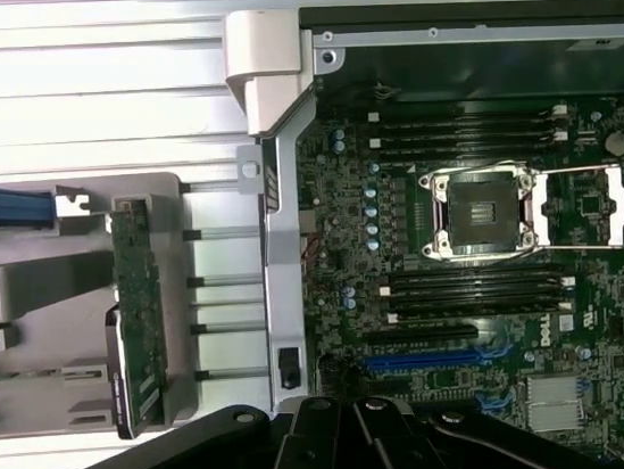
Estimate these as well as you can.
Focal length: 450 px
depth to the spot at pixel (x=24, y=228): 31 centimetres
the spot at pixel (x=438, y=10) depth from viewpoint: 21 centimetres
the spot at pixel (x=546, y=175) distance from viewpoint: 35 centimetres
